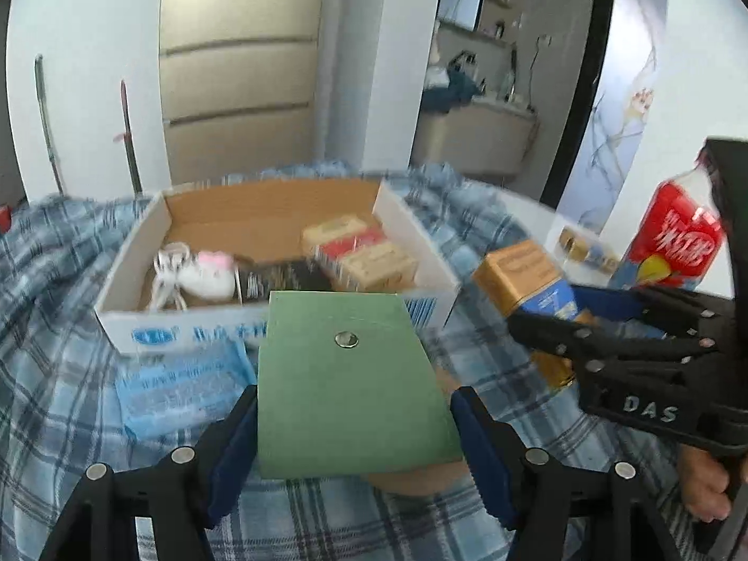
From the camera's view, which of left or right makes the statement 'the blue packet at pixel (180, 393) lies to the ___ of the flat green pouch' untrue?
right
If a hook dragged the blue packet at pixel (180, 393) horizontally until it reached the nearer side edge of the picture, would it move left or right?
left
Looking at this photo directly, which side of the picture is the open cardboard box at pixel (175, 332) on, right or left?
left
